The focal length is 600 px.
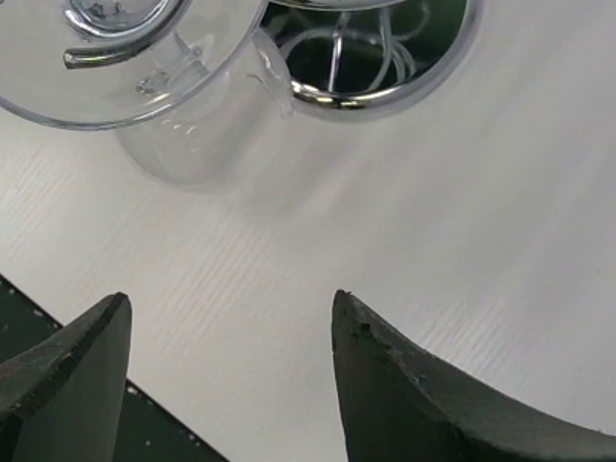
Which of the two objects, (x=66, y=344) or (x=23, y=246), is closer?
(x=66, y=344)

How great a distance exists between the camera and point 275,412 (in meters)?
0.358

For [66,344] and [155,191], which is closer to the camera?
[66,344]

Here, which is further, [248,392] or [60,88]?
[248,392]

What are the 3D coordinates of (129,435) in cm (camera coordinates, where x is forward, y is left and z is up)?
(35.7, 10.8, -12.4)

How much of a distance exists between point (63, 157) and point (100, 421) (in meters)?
0.292

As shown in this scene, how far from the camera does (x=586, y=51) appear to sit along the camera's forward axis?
14.24 inches

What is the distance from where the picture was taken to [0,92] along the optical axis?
10.6cm

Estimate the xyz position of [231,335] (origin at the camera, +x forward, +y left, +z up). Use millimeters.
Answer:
(361, 47, -63)

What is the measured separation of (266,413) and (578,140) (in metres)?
0.240

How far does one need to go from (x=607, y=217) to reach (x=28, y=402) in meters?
0.349

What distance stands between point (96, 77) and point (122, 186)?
0.265 meters

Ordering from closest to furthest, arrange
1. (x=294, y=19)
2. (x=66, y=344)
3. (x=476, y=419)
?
(x=476, y=419) → (x=66, y=344) → (x=294, y=19)

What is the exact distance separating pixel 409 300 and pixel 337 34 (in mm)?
160

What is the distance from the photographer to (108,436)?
0.390ft

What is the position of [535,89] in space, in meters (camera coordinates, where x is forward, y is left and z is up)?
(0.362, -0.131, 0.082)

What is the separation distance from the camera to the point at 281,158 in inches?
14.35

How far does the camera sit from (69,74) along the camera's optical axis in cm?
11.1

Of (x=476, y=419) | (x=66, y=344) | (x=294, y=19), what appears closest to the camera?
(x=476, y=419)

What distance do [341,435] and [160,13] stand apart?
29.5 centimetres

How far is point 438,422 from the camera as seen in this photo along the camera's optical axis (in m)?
0.077

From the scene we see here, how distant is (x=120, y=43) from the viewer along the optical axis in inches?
4.48

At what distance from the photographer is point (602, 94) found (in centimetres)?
36.0
